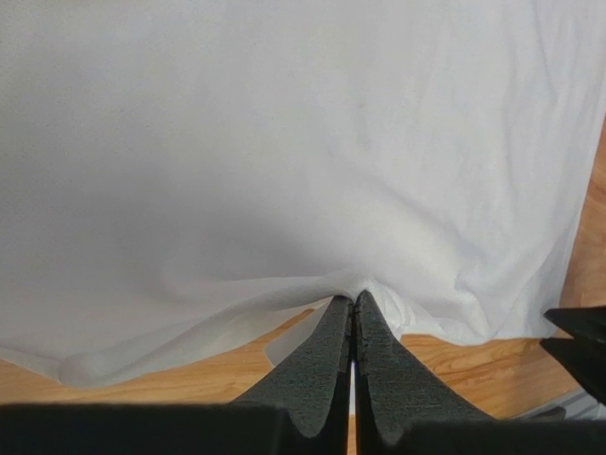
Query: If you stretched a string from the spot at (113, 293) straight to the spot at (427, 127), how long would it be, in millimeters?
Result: ~216 millimeters.
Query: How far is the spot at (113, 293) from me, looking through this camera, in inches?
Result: ~8.7 inches.
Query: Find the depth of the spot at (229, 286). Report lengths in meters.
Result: ~0.263 meters.
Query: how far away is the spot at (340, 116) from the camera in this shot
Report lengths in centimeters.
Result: ~29.0 centimeters.
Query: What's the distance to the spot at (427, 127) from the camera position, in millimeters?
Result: ~345 millimeters.
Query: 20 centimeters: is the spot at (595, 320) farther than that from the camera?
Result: Yes.
